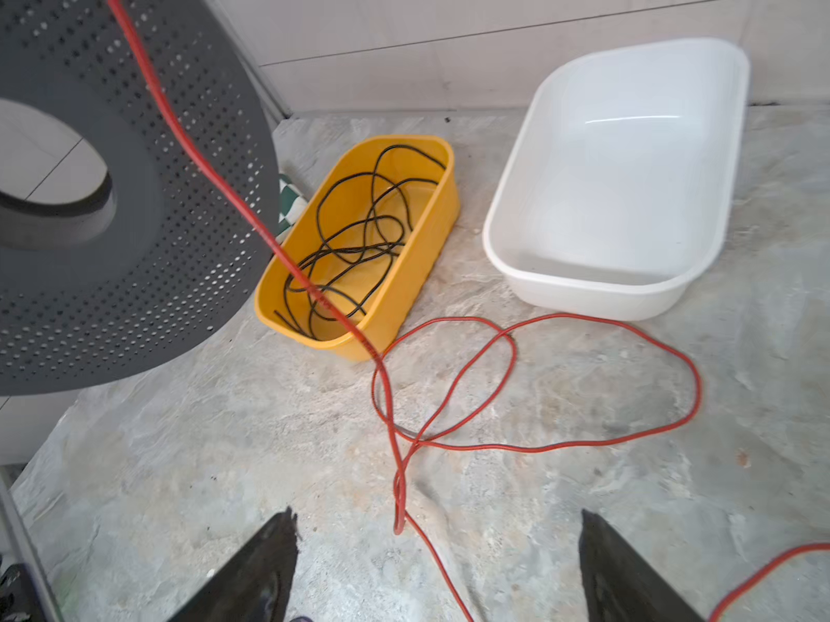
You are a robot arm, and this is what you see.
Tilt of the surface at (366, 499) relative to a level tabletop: 0 deg
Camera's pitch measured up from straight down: 39 deg
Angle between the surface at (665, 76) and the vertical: 10 deg
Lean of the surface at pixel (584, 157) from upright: 87 deg
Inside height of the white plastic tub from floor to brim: 0.063 metres
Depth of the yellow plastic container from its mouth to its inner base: 0.061 metres
